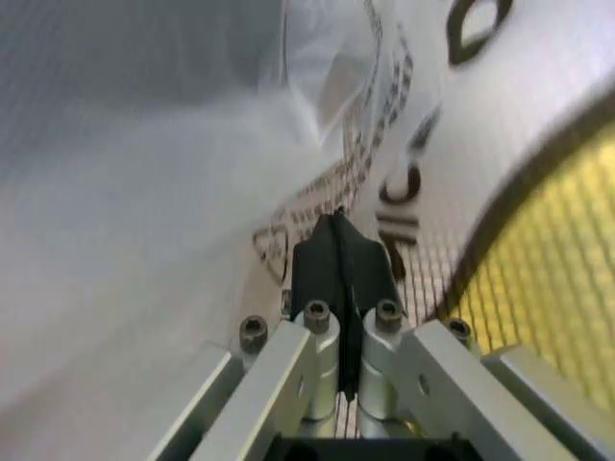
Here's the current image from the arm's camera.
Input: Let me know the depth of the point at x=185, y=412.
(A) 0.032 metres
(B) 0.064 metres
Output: (B)
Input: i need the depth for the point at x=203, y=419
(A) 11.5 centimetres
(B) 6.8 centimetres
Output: (B)
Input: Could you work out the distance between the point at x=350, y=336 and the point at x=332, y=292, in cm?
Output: 1.3 centimetres
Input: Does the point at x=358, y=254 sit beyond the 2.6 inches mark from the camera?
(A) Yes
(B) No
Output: (A)
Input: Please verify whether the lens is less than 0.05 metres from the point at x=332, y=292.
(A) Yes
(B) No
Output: (B)
